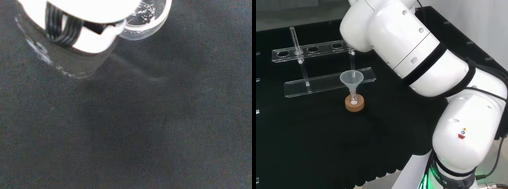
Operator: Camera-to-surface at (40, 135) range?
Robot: 13.4cm
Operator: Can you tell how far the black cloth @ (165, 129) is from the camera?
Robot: 14.7cm
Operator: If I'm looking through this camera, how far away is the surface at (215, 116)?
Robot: 15.6cm
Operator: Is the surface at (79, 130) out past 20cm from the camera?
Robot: No
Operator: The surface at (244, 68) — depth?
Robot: 17.4cm
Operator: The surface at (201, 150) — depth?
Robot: 14.7cm
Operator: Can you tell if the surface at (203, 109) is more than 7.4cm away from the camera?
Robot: Yes
